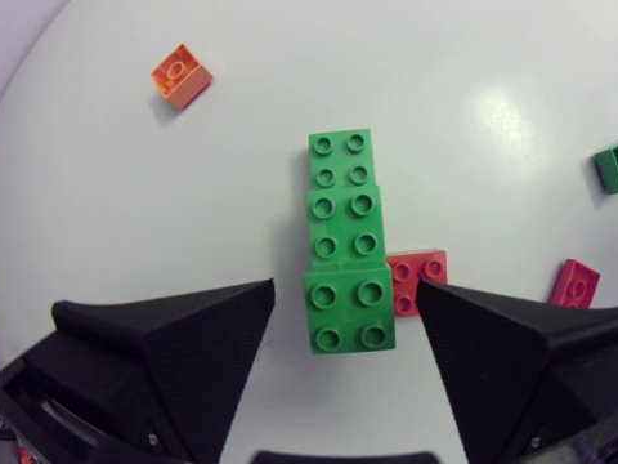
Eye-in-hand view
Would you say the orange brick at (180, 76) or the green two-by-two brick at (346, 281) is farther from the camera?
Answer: I think the orange brick.
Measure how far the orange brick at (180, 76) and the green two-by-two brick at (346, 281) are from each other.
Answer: Just about 15.8 cm.
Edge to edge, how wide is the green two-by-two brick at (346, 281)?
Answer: Looks like 3.0 cm.
